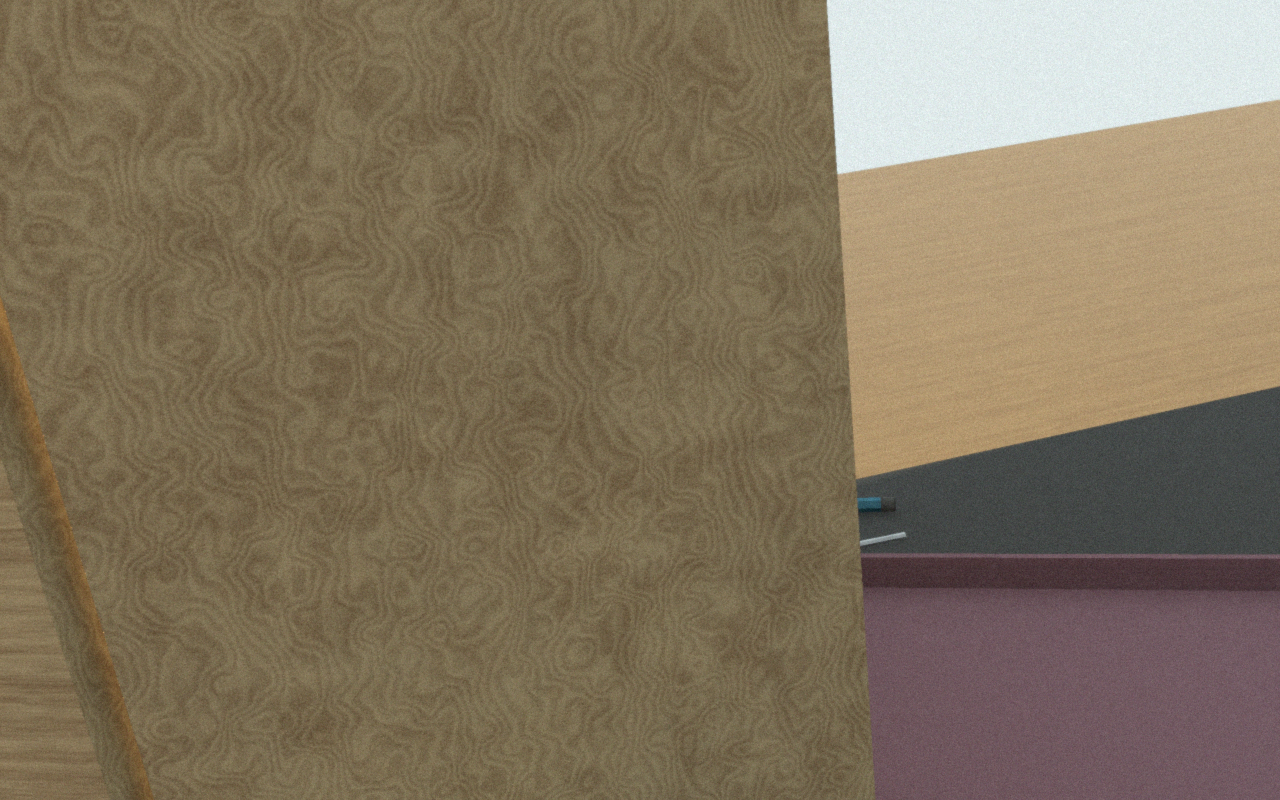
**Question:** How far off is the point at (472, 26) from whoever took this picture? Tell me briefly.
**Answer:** It's about 0.276 metres away.

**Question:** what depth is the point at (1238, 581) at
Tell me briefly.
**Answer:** 0.657 metres.

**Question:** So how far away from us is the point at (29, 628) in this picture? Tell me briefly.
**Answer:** Estimated at 0.280 metres.

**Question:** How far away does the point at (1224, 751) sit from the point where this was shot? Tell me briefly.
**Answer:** Maybe 0.543 metres.

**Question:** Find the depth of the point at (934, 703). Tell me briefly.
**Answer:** Somewhere near 0.599 metres.

